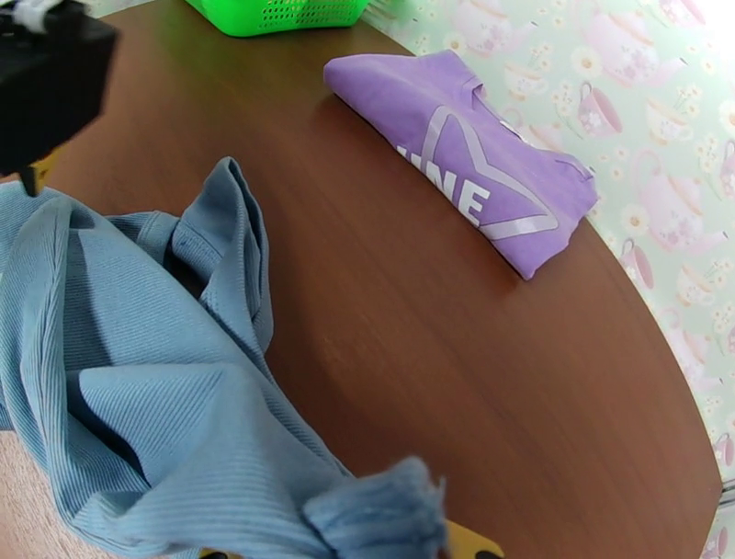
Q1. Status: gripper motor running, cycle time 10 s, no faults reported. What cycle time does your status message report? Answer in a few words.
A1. 10 s

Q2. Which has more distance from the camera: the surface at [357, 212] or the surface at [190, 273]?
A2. the surface at [357, 212]

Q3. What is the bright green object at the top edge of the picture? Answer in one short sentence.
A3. It is a plastic basket with holes in its side.

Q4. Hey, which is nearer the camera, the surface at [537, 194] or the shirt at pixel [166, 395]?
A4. the shirt at pixel [166, 395]

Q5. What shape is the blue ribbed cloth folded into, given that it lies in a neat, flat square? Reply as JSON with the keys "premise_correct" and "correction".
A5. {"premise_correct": false, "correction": "The blue ribbed cloth is crumpled, not folded into a neat, flat square."}

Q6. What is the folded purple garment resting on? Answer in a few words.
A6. On the brown table

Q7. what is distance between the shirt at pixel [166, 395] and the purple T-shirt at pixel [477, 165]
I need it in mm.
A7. approx. 259mm

